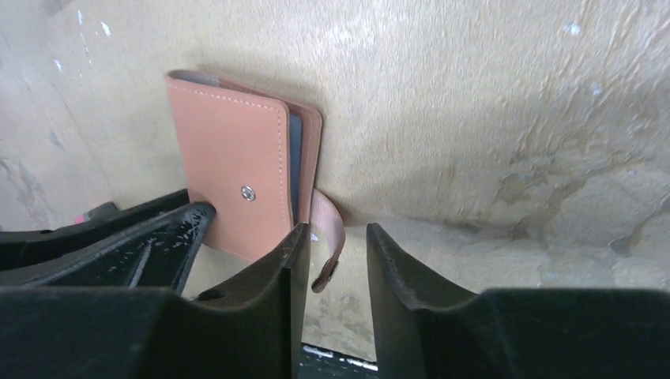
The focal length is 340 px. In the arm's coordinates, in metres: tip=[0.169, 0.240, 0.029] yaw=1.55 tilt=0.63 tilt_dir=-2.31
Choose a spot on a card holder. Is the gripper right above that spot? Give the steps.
Card holder: at (231, 118)
Where the gripper would land: (359, 207)
Offset right in the image ≈ -0.053 m
Offset up in the image ≈ 0.043 m
Image right, in the arm's axes = (cos(yaw), sin(yaw)) = (cos(1.55), sin(1.55)) = (0.021, 1.000)
Image up, in the arm's axes = (-sin(yaw), cos(yaw)) = (-1.000, 0.021)
Move = offset right · image right + offset up · image up = -0.053 · (0.021, 1.000) + 0.043 · (-1.000, 0.021) = (-0.044, -0.052) m
New position = tip + move = (0.169, 0.240) + (-0.044, -0.052) = (0.125, 0.188) m
Distance to move = √((-0.044)² + (-0.052)²) = 0.068 m
Lined up (within 0.02 m)? 0.068 ≥ 0.02, so no
